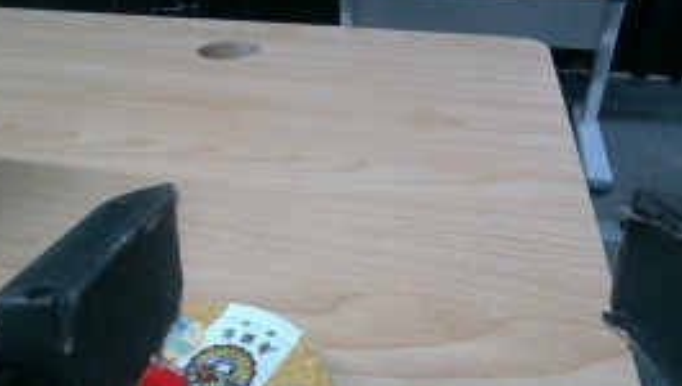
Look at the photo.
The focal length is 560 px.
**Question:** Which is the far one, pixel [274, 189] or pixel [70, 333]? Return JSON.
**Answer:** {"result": "pixel [274, 189]"}

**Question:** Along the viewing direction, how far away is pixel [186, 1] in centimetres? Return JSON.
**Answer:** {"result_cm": 174.9}

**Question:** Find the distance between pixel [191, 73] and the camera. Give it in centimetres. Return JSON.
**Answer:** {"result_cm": 39.8}

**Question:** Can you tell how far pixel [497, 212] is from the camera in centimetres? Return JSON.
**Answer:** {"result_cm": 24.8}

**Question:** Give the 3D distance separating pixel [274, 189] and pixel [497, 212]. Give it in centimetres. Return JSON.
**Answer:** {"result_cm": 10.3}

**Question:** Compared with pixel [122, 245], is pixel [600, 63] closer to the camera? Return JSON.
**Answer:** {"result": false}

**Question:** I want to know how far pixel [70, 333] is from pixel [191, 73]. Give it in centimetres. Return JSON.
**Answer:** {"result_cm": 35.8}

